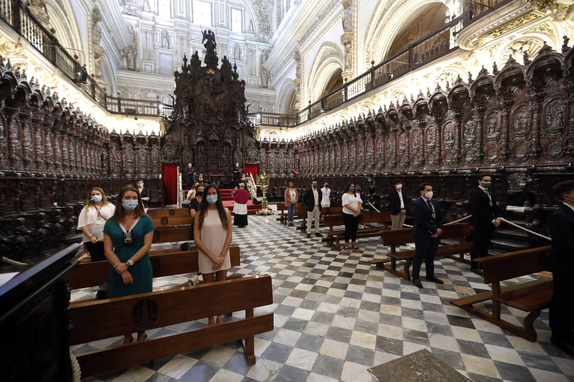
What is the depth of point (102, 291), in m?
2.543
